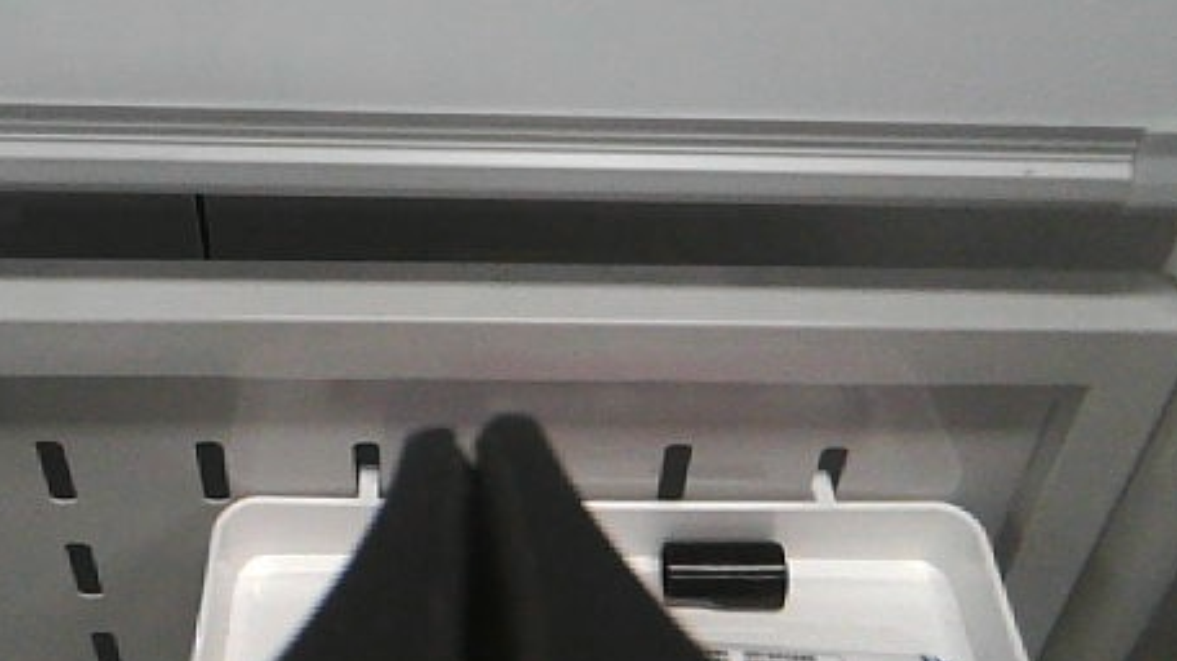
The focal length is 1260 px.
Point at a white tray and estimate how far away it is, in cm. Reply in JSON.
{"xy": [896, 577], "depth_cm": 33.2}
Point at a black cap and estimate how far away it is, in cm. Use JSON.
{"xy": [703, 574], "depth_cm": 32.7}
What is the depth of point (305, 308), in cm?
28.8
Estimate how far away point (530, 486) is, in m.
0.10
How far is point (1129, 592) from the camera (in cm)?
33.5
